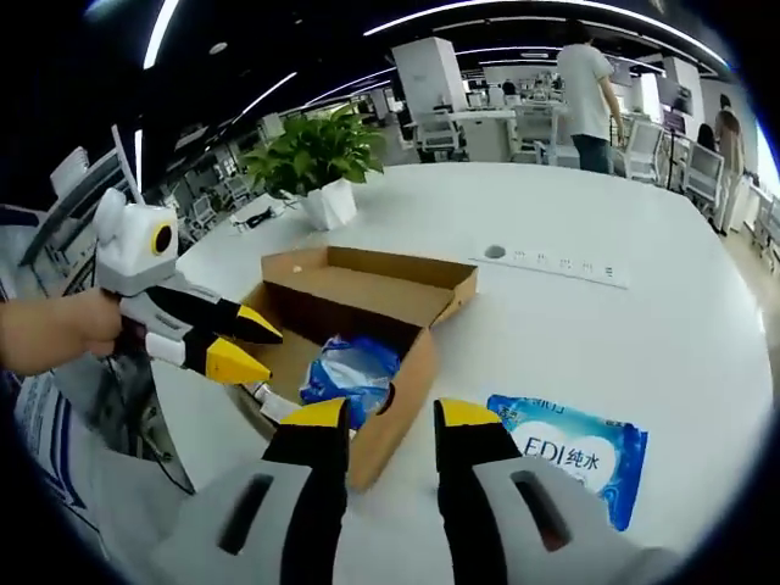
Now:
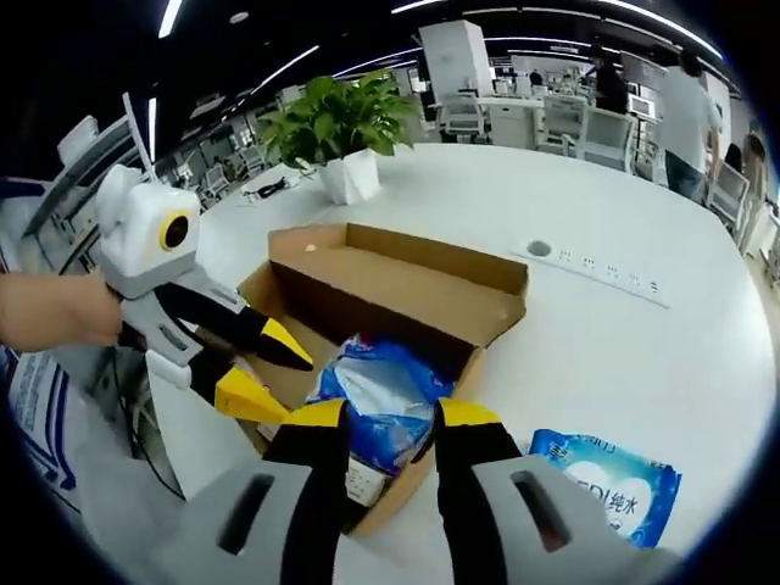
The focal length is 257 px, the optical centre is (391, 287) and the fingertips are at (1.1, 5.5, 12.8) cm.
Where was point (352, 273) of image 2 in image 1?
[332, 286]
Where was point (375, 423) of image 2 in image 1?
[352, 394]
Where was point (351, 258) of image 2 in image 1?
[331, 275]
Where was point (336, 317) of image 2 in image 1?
[320, 320]
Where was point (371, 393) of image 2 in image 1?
[348, 375]
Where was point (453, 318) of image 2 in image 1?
[407, 311]
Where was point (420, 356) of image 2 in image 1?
[385, 343]
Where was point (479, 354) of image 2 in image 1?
[423, 333]
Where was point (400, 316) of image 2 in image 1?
[366, 313]
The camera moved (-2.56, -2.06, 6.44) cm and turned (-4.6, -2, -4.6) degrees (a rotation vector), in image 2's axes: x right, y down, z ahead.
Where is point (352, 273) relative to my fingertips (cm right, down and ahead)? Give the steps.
Match in image 1: (332, 286)
Lens distortion: small
Without the rotation = (332, 286) rotated by (4.6, 2, 4.6) degrees = (342, 261)
Disparity in y = 261 − 273 = -12 px
Pixels from centre = 261 − 287 = -26 px
Depth = (focal length × move down − pixels from centre × move ahead) / disparity = (257 × (-2.06) − (-26) × 6.44) / (-12) = (-529.42 − (-167.44)) / (-12) = -361.98 / (-12) = 30.2 cm
Right of the camera = (x − centre x) × depth / focal length = (352 − 391) × 30.2 / 257 = -4.6 cm
Down from the camera = (y − centre y) × depth / focal length = (273 − 287) × 30.2 / 257 = -1.6 cm
From the fingertips = (right, down, depth) − fingertips = (-4.6, -1.6, 30.2) − (1.1, 5.5, 12.8) = (-5.7, -7.1, 17.4) cm
Would closing now pinch that exact spot? no
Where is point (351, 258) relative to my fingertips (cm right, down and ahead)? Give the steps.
Match in image 1: (331, 275)
Lens distortion: small
Without the rotation = (331, 275) rotated by (4.6, 2, 4.6) degrees = (342, 250)
Disparity in x = 342 − 351 = -9 px, too small to triangulate
Depth ≈ 36.0 cm
Right of the camera = (x − centre x) × depth / focal length = (351 − 391) × 36.0 / 257 = -5.6 cm
Down from the camera = (y − centre y) × depth / focal length = (258 − 287) × 36.0 / 257 = -4.1 cm
From the fingertips = (right, down, depth) − fingertips = (-5.6, -4.1, 36.0) − (1.1, 5.5, 12.8) = (-6.7, -9.6, 23.2) cm
Would closing now pinch that exact spot? no
